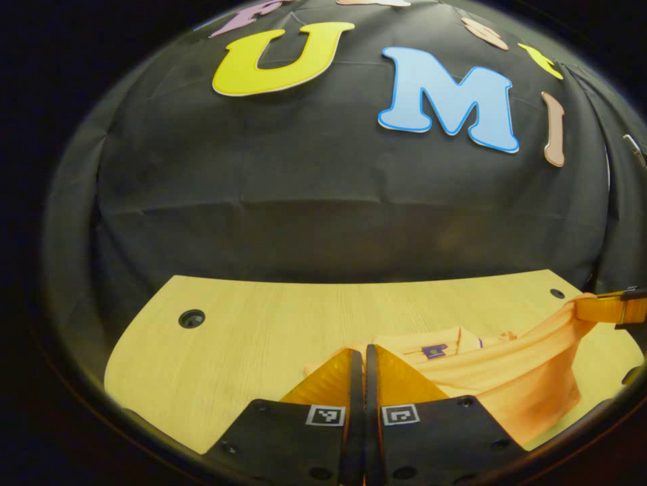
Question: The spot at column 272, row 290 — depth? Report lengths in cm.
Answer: 42.6 cm

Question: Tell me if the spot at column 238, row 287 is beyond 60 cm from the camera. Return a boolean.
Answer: false

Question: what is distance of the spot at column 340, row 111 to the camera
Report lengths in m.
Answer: 0.388 m

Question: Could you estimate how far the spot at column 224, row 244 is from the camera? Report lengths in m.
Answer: 0.498 m

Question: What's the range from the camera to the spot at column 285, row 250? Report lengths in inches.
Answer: 19.6 in

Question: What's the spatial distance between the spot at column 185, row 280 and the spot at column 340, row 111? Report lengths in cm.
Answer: 56.4 cm

